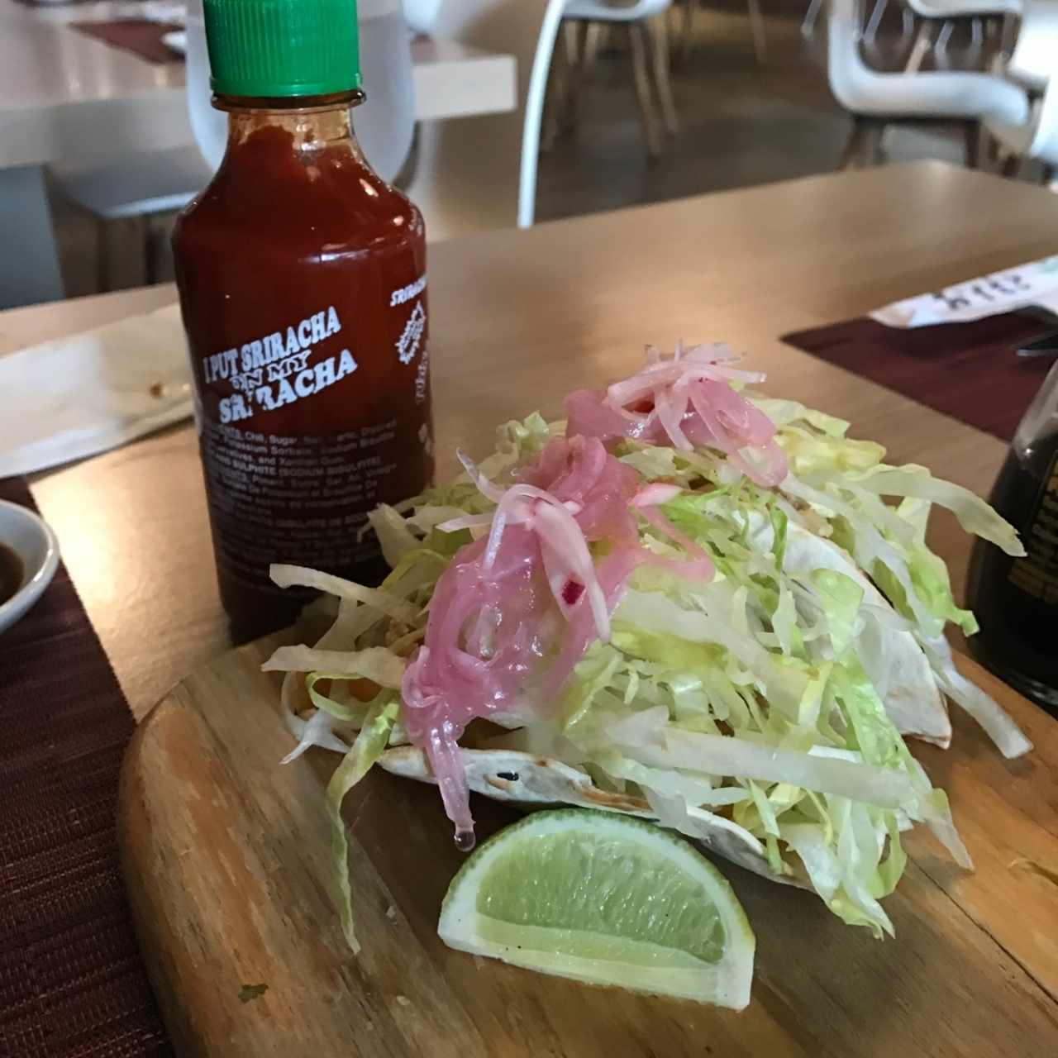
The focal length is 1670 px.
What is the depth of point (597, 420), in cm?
31.8
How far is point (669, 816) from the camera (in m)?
0.278
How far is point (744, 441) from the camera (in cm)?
31.4
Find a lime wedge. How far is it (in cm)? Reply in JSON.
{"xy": [602, 907], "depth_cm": 27.7}
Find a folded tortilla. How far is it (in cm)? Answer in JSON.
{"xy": [581, 793], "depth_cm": 28.1}
